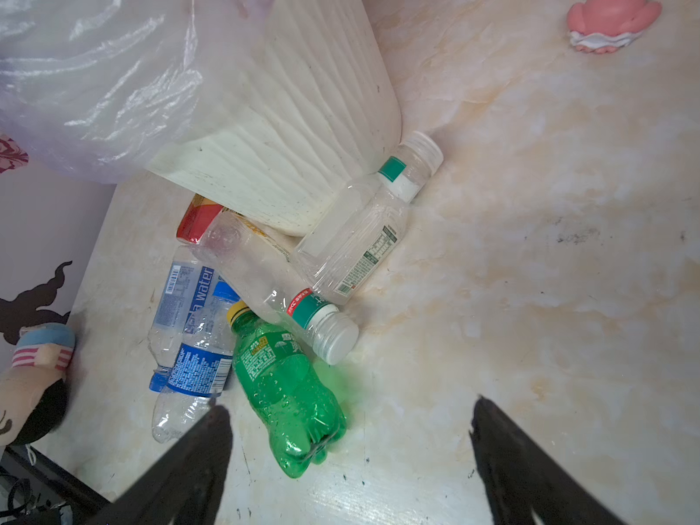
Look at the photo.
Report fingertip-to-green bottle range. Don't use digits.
Sixteen centimetres.
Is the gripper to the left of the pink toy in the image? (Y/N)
Y.
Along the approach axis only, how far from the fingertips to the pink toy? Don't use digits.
Twenty-three centimetres.
